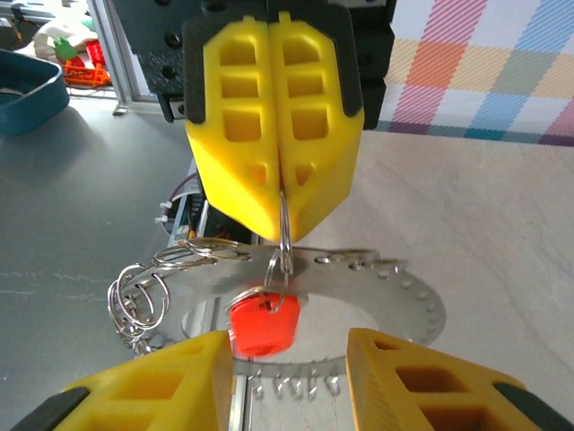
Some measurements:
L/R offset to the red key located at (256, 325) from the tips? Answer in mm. 10 mm left
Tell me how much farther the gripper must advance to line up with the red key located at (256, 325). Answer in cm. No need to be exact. 2 cm
